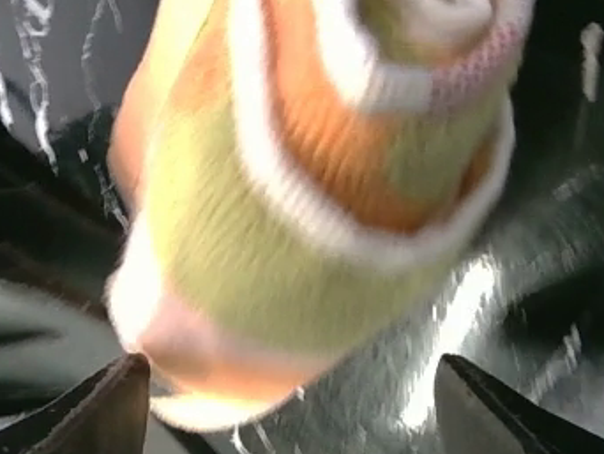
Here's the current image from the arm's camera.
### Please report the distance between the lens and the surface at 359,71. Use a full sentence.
In camera coordinates, the surface at 359,71 has a depth of 8.4 centimeters.

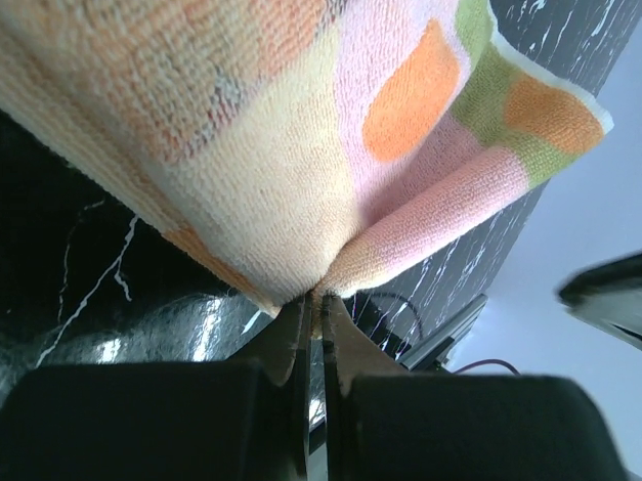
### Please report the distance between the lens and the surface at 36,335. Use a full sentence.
In camera coordinates, the surface at 36,335 has a depth of 8.4 centimeters.

